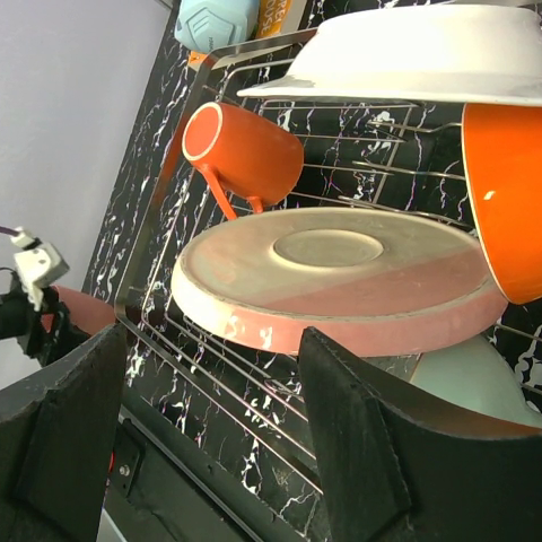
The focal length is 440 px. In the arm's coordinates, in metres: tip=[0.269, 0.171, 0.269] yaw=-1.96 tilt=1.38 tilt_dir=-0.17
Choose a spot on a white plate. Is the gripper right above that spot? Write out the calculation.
White plate: pixel (391, 282)
Where the gripper would land: (479, 399)
Error right in the picture ≈ 0.010 m, after correcting for the viewing angle (in raw pixels, the point is left of the landing spot)
Error up in the picture ≈ 0.049 m
Picture right, in the arm's axes = (cos(yaw), sin(yaw)) = (cos(-1.96), sin(-1.96)) = (-0.379, -0.925)
Picture up, in the arm's axes = (-sin(yaw), cos(yaw)) = (0.925, -0.379)
Move = error right × picture right + error up × picture up = 0.010 × (-0.379, -0.925) + 0.049 × (0.925, -0.379) = (0.042, -0.028) m
Goal = tip + move = (0.269, 0.171) + (0.042, -0.028) = (0.311, 0.143) m
Distance to move = √(0.042² + (-0.028)²) = 0.050 m
Lined up (within 0.02 m)? 0.050 ≥ 0.02, so no
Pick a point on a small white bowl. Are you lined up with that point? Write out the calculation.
Small white bowl: pixel (448, 51)
Where the gripper would land: (479, 399)
Error right in the picture ≈ 0.075 m, after correcting for the viewing angle (in raw pixels, the point is left of the landing spot)
Error up in the picture ≈ 0.133 m
Picture right, in the arm's axes = (cos(yaw), sin(yaw)) = (cos(-1.96), sin(-1.96)) = (-0.379, -0.925)
Picture up, in the arm's axes = (-sin(yaw), cos(yaw)) = (0.925, -0.379)
Move = error right × picture right + error up × picture up = 0.075 × (-0.379, -0.925) + 0.133 × (0.925, -0.379) = (0.095, -0.120) m
Goal = tip + move = (0.269, 0.171) + (0.095, -0.120) = (0.364, 0.051) m
Distance to move = √(0.095² + (-0.120)²) = 0.153 m
Lined up (within 0.02 m)? 0.153 ≥ 0.02, so no
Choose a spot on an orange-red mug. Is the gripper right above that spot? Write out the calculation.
Orange-red mug: pixel (243, 153)
Where the gripper would land: (479, 399)
Error right in the picture ≈ -0.115 m
Error up in the picture ≈ 0.222 m
Picture right, in the arm's axes = (cos(yaw), sin(yaw)) = (cos(-1.96), sin(-1.96)) = (-0.379, -0.925)
Picture up, in the arm's axes = (-sin(yaw), cos(yaw)) = (0.925, -0.379)
Move = error right × picture right + error up × picture up = -0.115 × (-0.379, -0.925) + 0.222 × (0.925, -0.379) = (0.249, 0.022) m
Goal = tip + move = (0.269, 0.171) + (0.249, 0.022) = (0.518, 0.193) m
Distance to move = √(0.249² + 0.022²) = 0.250 m
Lined up (within 0.02 m)? 0.250 ≥ 0.02, so no
